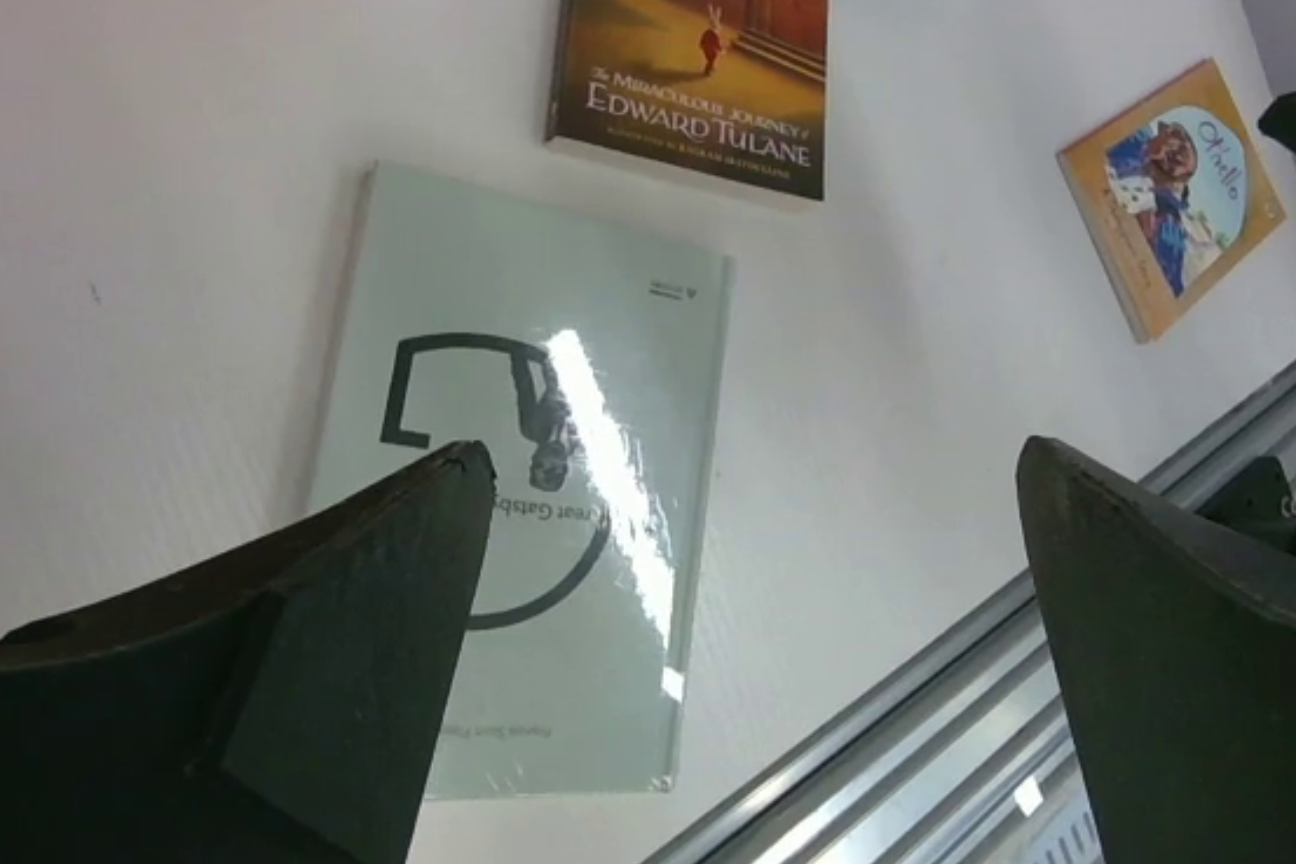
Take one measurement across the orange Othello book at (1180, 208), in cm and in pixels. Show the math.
Actual size ≈ 13.2 cm
Edge pixels: (1134, 106), (1215, 285)
Size in the image = √((1215 - 1134)² + (285 - 106)²) = 196 px
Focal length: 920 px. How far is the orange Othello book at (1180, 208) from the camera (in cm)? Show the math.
Depth = focal length × actual size / size in the image = 920 × 13.2 / 196 = 62.0 cm
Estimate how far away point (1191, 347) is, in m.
0.599
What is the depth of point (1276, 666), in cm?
7.6
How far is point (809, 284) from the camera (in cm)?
44.1
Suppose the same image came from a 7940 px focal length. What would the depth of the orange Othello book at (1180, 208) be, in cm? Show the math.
Depth = focal length × actual size / size in the image = 7940 × 13.2 / 196 = 534.7 cm
